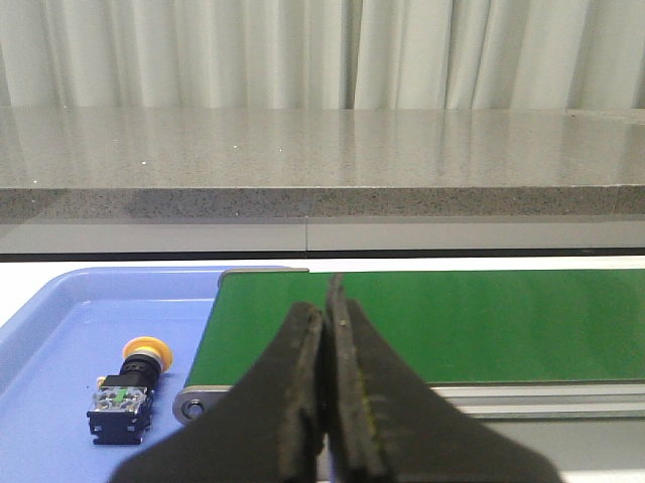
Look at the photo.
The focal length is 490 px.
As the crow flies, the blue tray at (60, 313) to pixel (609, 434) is forty-seven centimetres.
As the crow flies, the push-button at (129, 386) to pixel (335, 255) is thirty-two centimetres.
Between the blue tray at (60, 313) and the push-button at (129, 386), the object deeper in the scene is the blue tray.
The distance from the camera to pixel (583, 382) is thirty centimetres.
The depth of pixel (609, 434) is thirty-two centimetres.
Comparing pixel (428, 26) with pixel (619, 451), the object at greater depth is pixel (428, 26).
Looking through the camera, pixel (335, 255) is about sixty-three centimetres away.
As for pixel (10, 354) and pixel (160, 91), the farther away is pixel (160, 91).
